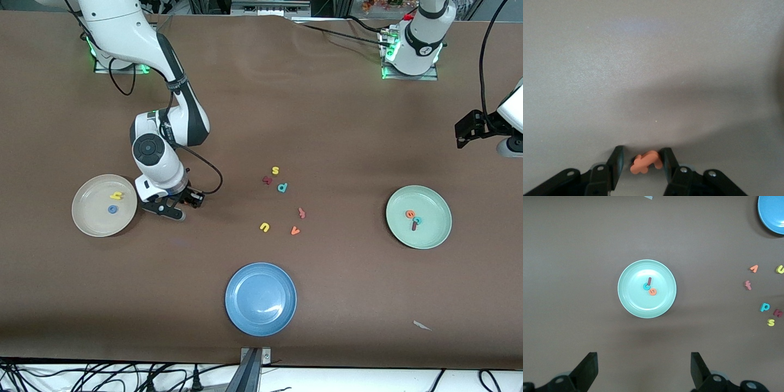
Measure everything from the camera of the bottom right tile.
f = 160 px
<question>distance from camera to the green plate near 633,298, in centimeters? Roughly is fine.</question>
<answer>Around 55 centimeters.</answer>
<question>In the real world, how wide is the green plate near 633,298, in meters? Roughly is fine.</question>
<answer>Around 0.20 meters.</answer>
